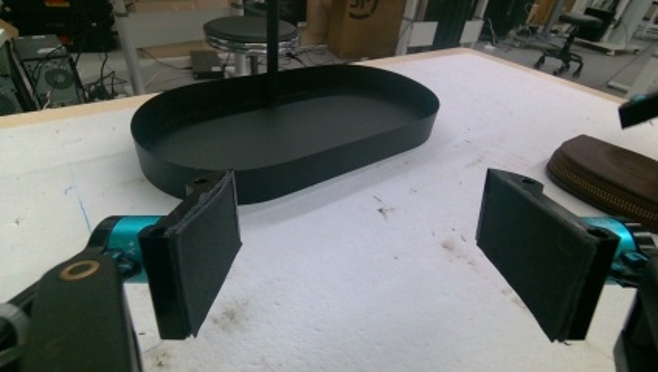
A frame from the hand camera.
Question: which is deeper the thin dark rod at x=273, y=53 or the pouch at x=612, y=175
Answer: the thin dark rod

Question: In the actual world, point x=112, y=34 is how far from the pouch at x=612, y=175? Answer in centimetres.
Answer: 262.7 centimetres

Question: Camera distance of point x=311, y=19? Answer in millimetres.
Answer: 2609 millimetres

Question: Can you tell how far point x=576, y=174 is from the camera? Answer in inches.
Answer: 11.2 inches

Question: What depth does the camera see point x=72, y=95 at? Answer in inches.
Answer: 50.1 inches

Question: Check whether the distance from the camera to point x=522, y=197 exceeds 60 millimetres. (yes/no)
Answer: yes

